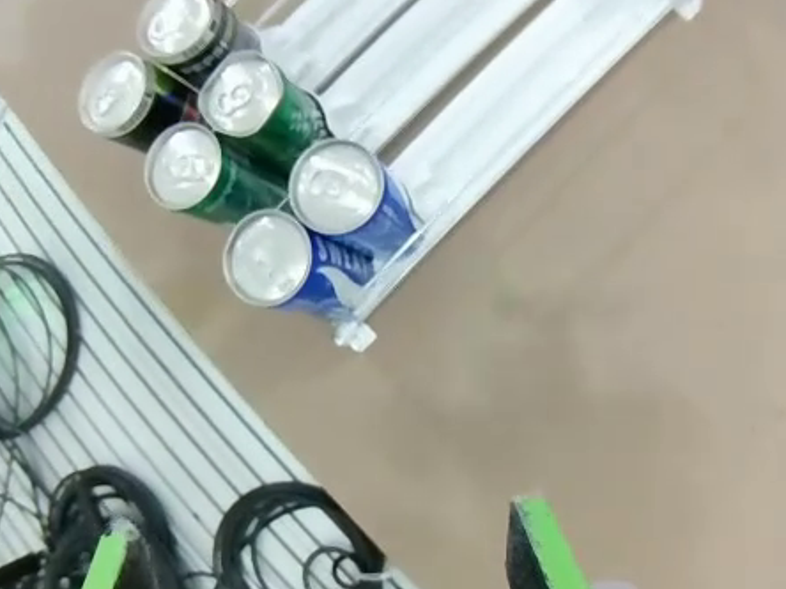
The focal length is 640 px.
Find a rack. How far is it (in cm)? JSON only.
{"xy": [383, 39], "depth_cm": 45.0}
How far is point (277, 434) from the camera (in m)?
0.49
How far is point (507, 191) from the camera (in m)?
0.44
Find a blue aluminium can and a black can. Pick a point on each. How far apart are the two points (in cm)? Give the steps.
Blue aluminium can: at (344, 193), depth ≈ 32.0 cm
Black can: at (131, 99), depth ≈ 34.5 cm
Offset across the image ≈ 14.9 cm
Depth offset = 34.5 − 32.0 = 2.5 cm
Total distance = √(offset across the image² + depth offset²) = √(14.9² + 2.5²) = 15.1 cm
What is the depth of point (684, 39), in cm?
40.4
